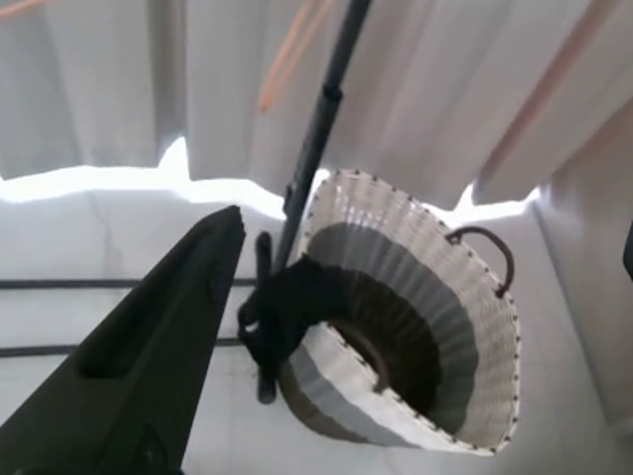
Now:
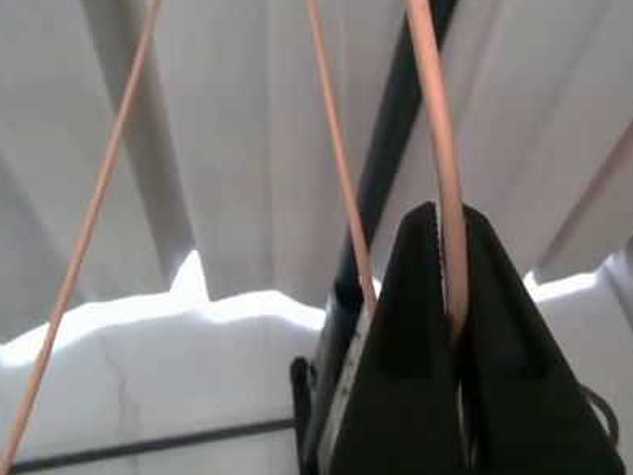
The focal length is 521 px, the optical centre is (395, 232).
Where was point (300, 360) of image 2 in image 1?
[265, 234]
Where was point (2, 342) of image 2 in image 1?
[6, 178]
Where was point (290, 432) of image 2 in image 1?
[250, 288]
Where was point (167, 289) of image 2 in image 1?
[155, 165]
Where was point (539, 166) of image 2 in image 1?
[481, 82]
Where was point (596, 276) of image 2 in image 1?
[524, 206]
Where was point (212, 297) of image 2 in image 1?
[192, 177]
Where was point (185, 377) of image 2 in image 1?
[164, 235]
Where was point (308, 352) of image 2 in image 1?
[273, 230]
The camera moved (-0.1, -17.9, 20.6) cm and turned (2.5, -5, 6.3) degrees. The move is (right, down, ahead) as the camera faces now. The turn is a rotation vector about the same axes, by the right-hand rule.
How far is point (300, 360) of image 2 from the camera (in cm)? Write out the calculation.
In image 1: (265, 234)
Lens distortion: small
With the camera's turn undone = (265, 234) rotated by (-2.5, 5, -6.3) degrees = (314, 268)
Shift in y = 268 - 360 = -92 px
Pixels from centre = 268 - 232 = 36 px
Depth = (focal length * move down - pixels from centre * move ahead) / shift = (521 * (-17.9) - 36 * 20.6) / (-92) = (-9325.9 - 741.6) / (-92) = -10067.5 / (-92) = 109.4 cm
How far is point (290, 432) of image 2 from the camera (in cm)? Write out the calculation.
In image 1: (250, 288)
Lens distortion: small
With the camera's turn undone = (250, 288) rotated by (-2.5, 5, -6.3) degrees = (305, 323)
Shift in y = 323 - 432 = -109 px
Pixels from centre = 323 - 232 = 91 px
Depth = (focal length * move down - pixels from centre * move ahead) / shift = (521 * (-17.9) - 91 * 20.6) / (-109) = (-9325.9 - 1874.6) / (-109) = -11200.5 / (-109) = 102.8 cm
